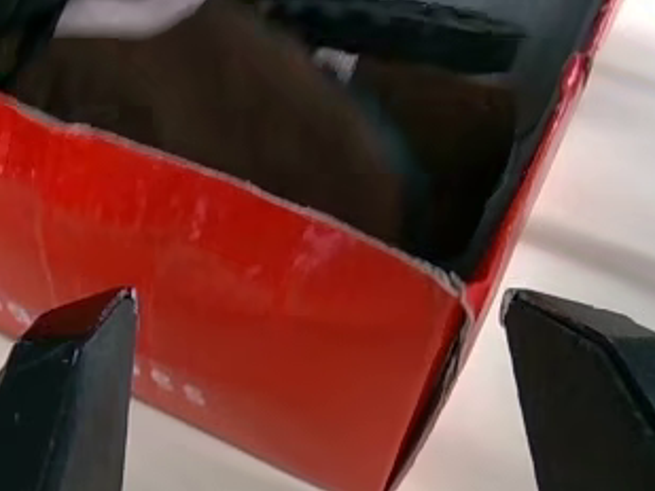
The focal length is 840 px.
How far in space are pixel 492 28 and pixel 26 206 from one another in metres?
0.142

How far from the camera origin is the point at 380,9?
0.245 m

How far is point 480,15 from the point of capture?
0.800 ft

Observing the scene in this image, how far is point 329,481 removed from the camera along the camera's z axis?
17.9cm

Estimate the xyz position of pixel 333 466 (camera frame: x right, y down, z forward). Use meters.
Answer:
(0.001, 0.046, 0.174)

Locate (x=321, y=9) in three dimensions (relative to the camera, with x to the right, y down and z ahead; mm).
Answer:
(-2, -69, 249)

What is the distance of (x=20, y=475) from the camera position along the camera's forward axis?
62 mm

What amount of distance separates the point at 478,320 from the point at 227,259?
44 mm

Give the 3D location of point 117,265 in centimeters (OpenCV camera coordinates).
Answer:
(-3.9, 0.4, 15.2)

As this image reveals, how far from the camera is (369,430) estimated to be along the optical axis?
6.21 inches

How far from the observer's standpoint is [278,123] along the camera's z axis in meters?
0.168

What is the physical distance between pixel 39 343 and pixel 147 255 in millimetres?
70

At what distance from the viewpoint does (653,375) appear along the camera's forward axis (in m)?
0.075

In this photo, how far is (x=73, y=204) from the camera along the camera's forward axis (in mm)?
146

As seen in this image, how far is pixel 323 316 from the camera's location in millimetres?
140

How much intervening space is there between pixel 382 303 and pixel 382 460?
0.148 ft

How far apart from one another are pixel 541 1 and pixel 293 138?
0.105m
